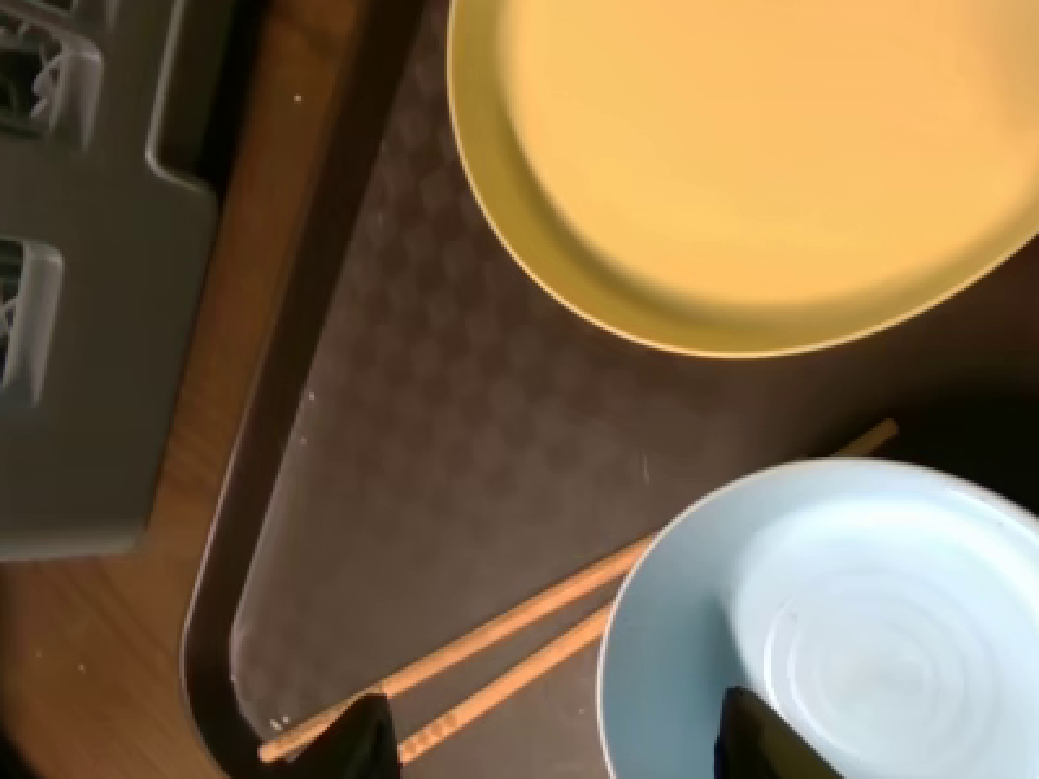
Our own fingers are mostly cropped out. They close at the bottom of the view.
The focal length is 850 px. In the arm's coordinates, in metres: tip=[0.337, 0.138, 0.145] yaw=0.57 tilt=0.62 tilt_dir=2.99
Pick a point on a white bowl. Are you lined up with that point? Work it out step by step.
White bowl: at (850, 588)
Spot straight below the gripper: (805, 574)
Offset right in the image ≈ 0.011 m
Offset up in the image ≈ -0.003 m
Image right, in the arm's axes = (cos(yaw), sin(yaw)) = (cos(0.57), sin(0.57)) = (0.842, 0.540)
Image up, in the arm's axes = (-sin(yaw), cos(yaw)) = (-0.540, 0.842)
Move = offset right * image right + offset up * image up = 0.011 * (0.842, 0.540) + (-0.003) * (-0.540, 0.842) = (0.011, 0.003) m
Goal = tip + move = (0.337, 0.138) + (0.011, 0.003) = (0.348, 0.141) m
Distance to move = sqrt(0.011^2 + 0.003^2) = 0.011 m
Lined up (within 0.02 m)? 0.011 < 0.02, so yes
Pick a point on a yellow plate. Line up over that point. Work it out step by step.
Yellow plate: at (764, 162)
Spot straight below the gripper: (805, 574)
Offset right in the image ≈ -0.013 m
Offset up in the image ≈ 0.111 m
Image right, in the arm's axes = (cos(yaw), sin(yaw)) = (cos(0.57), sin(0.57)) = (0.842, 0.540)
Image up, in the arm's axes = (-sin(yaw), cos(yaw)) = (-0.540, 0.842)
Move = offset right * image right + offset up * image up = -0.013 * (0.842, 0.540) + 0.111 * (-0.540, 0.842) = (-0.071, 0.086) m
Goal = tip + move = (0.337, 0.138) + (-0.071, 0.086) = (0.266, 0.224) m
Distance to move = sqrt((-0.071)^2 + 0.086^2) = 0.112 m
Lined up to begin with (within 0.02 m)? 0.112 >= 0.02, so no
